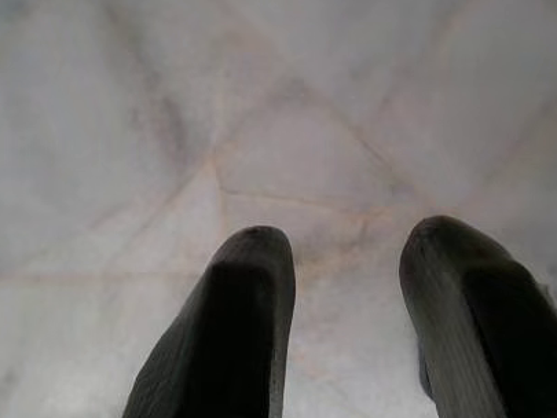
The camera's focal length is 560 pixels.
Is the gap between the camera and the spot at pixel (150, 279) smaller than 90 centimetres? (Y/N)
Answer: Y
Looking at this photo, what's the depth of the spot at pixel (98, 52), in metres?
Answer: about 0.728 metres
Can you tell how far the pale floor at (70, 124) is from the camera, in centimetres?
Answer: about 73.0 centimetres
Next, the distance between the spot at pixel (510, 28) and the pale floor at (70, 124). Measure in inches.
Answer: about 21.7 inches
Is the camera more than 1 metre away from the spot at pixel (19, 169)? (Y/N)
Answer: N
